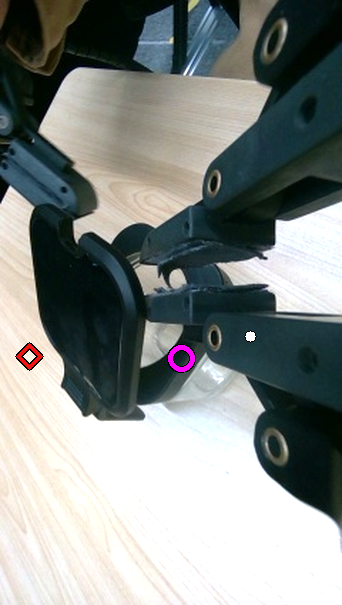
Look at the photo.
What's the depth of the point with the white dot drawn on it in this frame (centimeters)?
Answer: 6.5 centimetres
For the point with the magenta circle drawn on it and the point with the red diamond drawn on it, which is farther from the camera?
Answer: The point with the red diamond drawn on it
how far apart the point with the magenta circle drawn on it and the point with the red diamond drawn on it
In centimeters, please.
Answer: 23.2 centimetres
